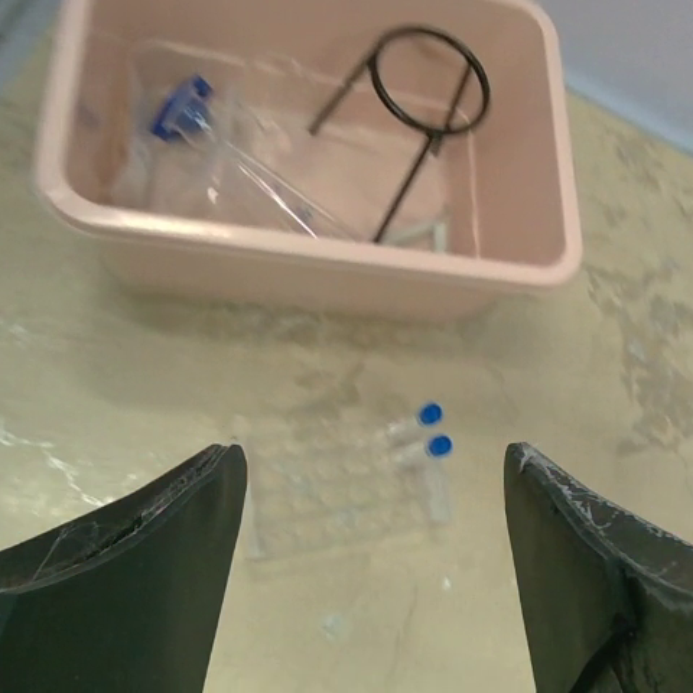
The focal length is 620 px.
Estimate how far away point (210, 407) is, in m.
0.414
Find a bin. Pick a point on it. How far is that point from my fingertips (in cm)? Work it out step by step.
Where the fingertips would meet: pixel (372, 457), depth ≈ 14.8 cm
Bin: pixel (270, 280), depth ≈ 38.2 cm
Ahead = object depth - fingertip depth = 38.2 - 14.8 = 23.4 cm
Right of the fingertips ≈ -7.5 cm
Down from the fingertips ≈ -6.9 cm
Distance = sqrt(ahead^2 + right^2 + down^2) = sqrt(23.4^2 + (-7.5)^2 + (-6.9)^2) = 25.5 cm
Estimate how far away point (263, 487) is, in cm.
41.0
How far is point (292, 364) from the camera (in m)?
0.440
